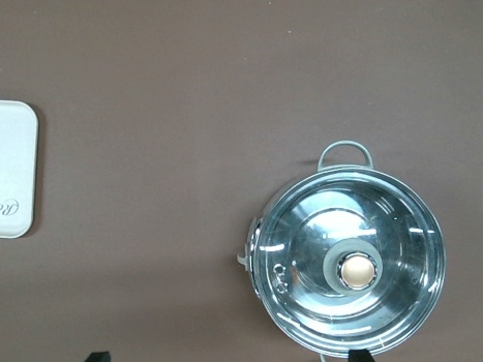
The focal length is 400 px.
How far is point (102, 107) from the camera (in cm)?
64.3
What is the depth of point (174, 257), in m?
0.645
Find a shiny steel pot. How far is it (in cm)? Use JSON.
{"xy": [342, 259], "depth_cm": 46.3}
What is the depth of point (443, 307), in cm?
63.2
